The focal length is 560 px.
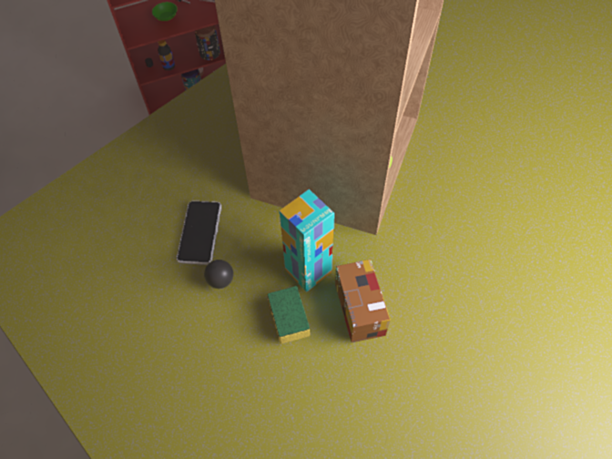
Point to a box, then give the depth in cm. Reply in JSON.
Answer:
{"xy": [307, 239], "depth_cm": 91.9}

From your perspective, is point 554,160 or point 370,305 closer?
point 370,305

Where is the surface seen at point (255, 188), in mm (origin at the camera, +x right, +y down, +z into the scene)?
(-104, -84, 1159)

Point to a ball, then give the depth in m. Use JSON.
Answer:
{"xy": [219, 274], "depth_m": 1.044}

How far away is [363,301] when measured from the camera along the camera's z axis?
985 mm

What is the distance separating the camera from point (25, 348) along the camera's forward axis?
1.029 meters

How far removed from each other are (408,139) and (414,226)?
215mm

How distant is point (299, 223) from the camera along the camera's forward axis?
91.0 cm

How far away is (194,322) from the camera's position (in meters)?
1.052

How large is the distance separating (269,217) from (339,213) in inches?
5.92

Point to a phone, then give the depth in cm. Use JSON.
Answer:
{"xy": [198, 232], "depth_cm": 114.5}

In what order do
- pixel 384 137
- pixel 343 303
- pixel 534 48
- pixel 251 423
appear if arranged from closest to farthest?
pixel 384 137, pixel 251 423, pixel 343 303, pixel 534 48

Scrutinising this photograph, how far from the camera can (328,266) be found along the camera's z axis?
1.067 m

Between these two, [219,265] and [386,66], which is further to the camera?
[219,265]

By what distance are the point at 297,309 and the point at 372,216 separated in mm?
233

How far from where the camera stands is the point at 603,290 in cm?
107.4

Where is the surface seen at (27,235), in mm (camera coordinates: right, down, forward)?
(-591, 13, 1159)

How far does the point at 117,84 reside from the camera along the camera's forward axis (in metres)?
2.577

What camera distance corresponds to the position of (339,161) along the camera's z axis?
986mm

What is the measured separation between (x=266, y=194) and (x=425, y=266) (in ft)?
1.144
